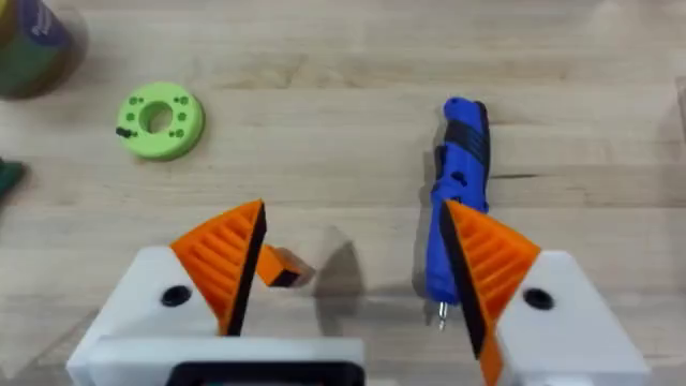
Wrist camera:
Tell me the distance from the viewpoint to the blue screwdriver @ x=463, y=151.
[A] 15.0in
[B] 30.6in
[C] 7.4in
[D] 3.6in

[A] 15.0in

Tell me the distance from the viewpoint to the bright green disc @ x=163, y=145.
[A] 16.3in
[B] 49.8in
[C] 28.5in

[A] 16.3in

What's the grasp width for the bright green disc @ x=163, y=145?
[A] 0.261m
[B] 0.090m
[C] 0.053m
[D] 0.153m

[B] 0.090m

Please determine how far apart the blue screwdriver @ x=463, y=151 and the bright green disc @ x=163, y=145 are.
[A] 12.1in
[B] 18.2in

[A] 12.1in

